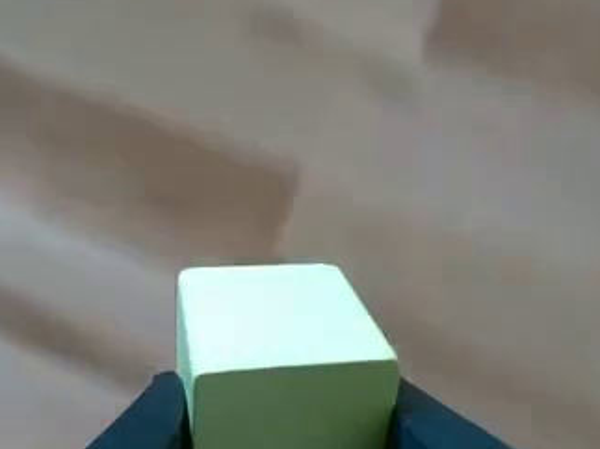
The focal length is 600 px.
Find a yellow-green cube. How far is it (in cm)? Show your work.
Position in the image: (285, 355)
Edges: (188, 394), (395, 385)
Span in the image = √((395 - 188)² + (394 - 385)²) = 207 px
True span ≈ 2.8 cm
Distance = focal length × true span / span in the image = 600 × 2.8 / 207 = 8.1 cm
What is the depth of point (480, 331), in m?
0.18
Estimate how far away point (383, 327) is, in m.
0.19
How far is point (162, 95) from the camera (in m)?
0.20
